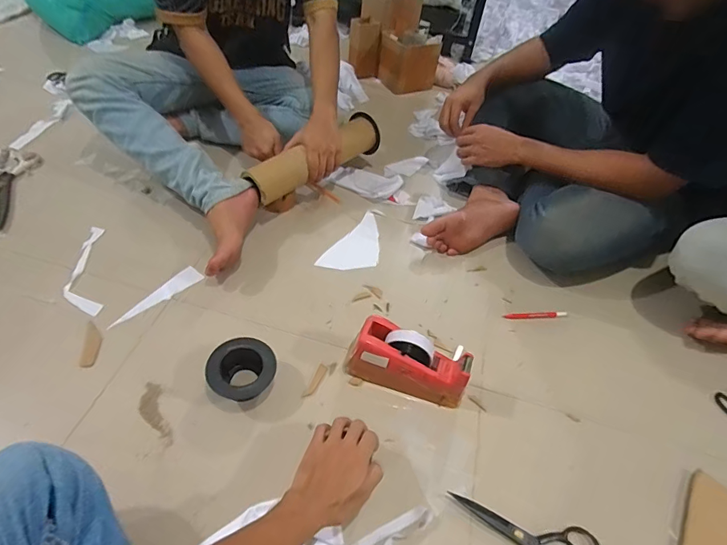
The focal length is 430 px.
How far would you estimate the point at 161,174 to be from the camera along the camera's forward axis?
0.91m

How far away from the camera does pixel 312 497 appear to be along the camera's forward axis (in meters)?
0.51

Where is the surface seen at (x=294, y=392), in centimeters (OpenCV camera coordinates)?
(-11.6, 20.0, 71.2)

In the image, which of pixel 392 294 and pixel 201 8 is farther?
pixel 201 8

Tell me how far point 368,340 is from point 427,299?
0.751 ft

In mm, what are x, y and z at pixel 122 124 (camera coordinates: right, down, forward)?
(-531, -326, 924)

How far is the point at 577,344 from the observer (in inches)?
33.78

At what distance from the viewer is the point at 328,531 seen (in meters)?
0.58

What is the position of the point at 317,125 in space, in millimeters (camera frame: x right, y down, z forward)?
(-106, -338, 980)

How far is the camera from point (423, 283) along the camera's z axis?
91.6cm

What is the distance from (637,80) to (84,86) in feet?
3.91

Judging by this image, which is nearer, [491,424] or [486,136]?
[491,424]

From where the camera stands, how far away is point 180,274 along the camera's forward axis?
850 millimetres

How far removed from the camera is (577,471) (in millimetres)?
682

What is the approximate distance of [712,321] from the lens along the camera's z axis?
91.4 cm

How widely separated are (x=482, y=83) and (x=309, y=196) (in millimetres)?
510

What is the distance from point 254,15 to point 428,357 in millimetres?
964

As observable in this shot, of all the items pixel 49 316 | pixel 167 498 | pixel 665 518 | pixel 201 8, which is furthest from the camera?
pixel 201 8

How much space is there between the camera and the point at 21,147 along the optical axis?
108.6cm

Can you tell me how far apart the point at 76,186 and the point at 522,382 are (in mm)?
1088

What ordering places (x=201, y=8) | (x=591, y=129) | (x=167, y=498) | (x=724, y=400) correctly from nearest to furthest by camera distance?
(x=167, y=498)
(x=724, y=400)
(x=201, y=8)
(x=591, y=129)

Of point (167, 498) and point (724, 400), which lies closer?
point (167, 498)

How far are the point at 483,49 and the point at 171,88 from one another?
1413 mm
